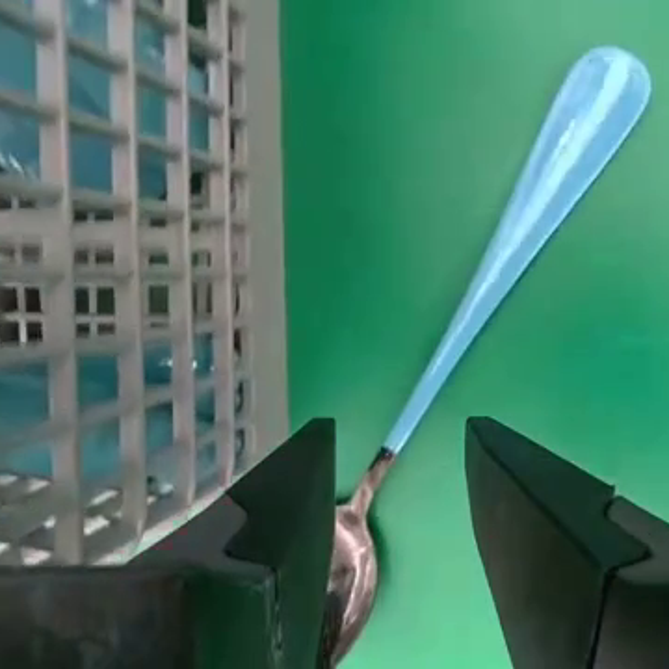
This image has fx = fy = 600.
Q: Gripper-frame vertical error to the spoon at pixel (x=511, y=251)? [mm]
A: Go 28 mm up.
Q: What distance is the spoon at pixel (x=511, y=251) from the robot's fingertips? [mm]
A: 51 mm in a straight line.
